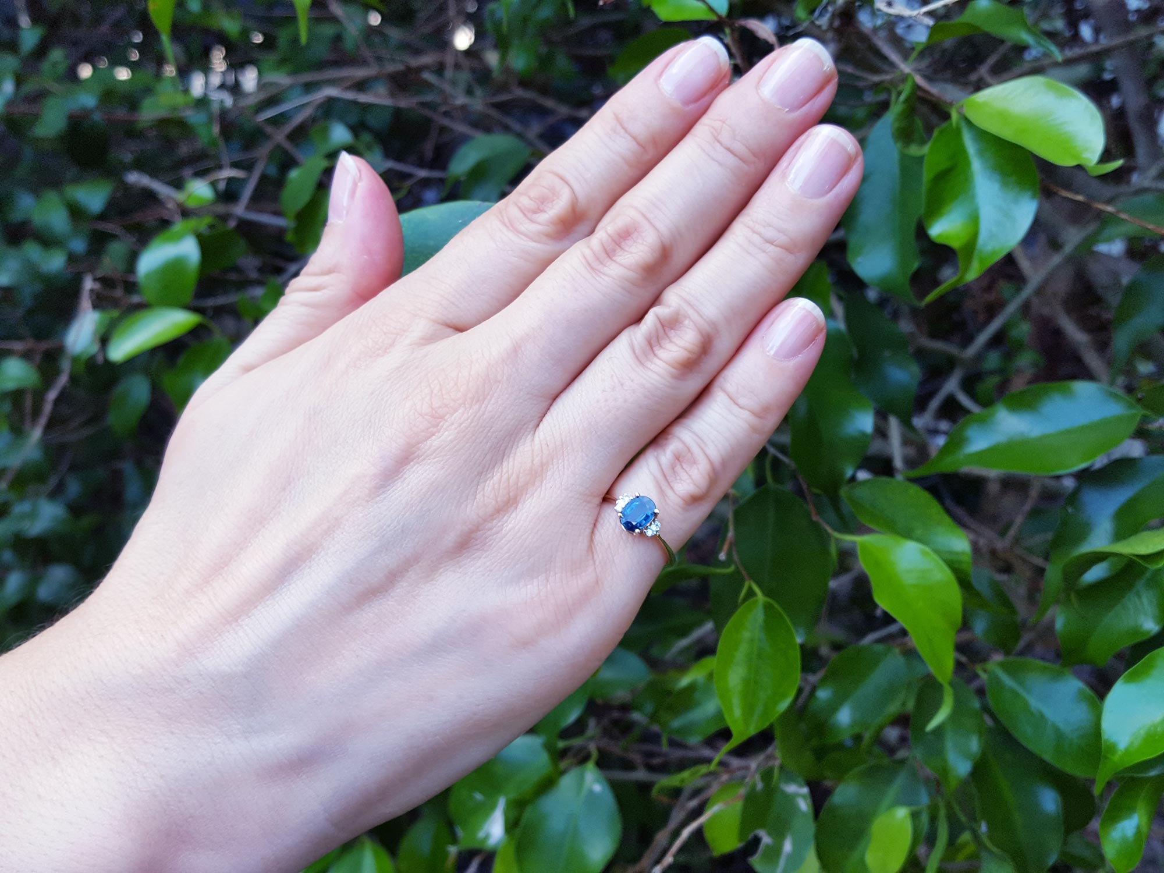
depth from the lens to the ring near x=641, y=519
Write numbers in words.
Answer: seventeen centimetres
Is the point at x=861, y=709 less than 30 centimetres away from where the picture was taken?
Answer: yes
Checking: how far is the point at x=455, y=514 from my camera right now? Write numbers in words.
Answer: seventeen centimetres
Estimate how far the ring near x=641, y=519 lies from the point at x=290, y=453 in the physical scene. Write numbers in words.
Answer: seven centimetres
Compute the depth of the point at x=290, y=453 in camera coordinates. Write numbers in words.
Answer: eighteen centimetres
